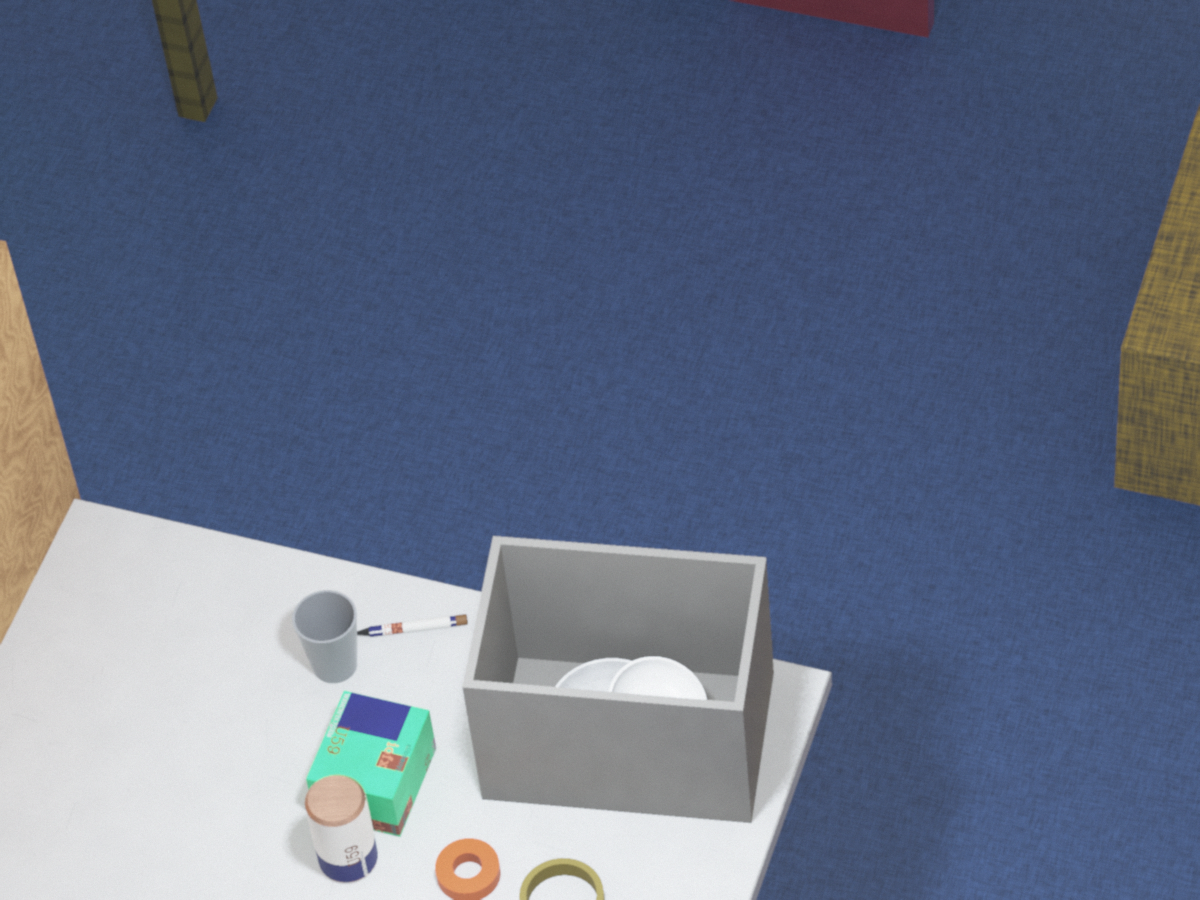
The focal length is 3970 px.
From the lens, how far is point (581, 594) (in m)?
4.375

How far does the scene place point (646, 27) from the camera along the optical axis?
594.7cm

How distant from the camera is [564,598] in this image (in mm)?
4386

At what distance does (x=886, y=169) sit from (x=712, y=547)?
715 millimetres

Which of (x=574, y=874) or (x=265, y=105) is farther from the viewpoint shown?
(x=265, y=105)

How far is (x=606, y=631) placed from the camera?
4.425 metres

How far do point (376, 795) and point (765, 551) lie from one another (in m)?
1.156

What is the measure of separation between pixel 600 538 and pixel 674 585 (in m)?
1.038

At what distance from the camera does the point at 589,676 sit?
442.9 cm

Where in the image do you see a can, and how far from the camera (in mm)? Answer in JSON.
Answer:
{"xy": [341, 828], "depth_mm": 4240}

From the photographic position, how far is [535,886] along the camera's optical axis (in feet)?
14.125

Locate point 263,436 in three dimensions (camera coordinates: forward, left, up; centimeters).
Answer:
(552.0, 46.8, 1.9)

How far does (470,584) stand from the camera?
533.8 centimetres

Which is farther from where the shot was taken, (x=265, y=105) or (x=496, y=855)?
(x=265, y=105)

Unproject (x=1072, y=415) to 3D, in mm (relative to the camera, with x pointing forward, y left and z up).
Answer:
(5440, -647, 47)

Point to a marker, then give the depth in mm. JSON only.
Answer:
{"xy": [414, 625], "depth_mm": 4520}

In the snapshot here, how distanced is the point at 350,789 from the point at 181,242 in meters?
1.669

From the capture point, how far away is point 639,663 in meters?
4.360

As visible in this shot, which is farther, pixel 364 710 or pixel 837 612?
pixel 837 612
